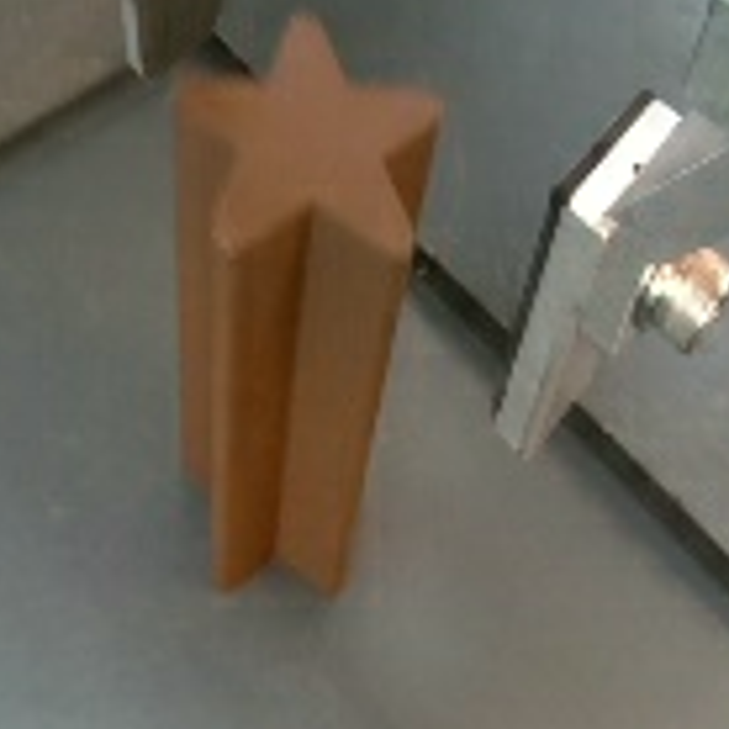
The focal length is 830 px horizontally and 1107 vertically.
Does the point at (97, 113) appear deeper in the image than the point at (361, 589)?
a) No b) Yes
Answer: b)
What is the distance between the point at (97, 113) and the point at (398, 60), measured point to point?
a) 9.6 inches b) 4.4 inches
Answer: b)
Estimate how far the point at (34, 346) lies from the point at (272, 7) in the physical scene.
a) 5.2 inches b) 3.4 inches
Answer: a)
Hey, which is nearer the camera, the point at (34, 346) or the point at (71, 103)?
a) the point at (71, 103) b) the point at (34, 346)
Answer: b)
Tell me how far into the scene the point at (187, 409) sits, measured from the camera.
a) 53.5 inches b) 29.0 inches c) 8.5 inches d) 15.7 inches
Answer: c)
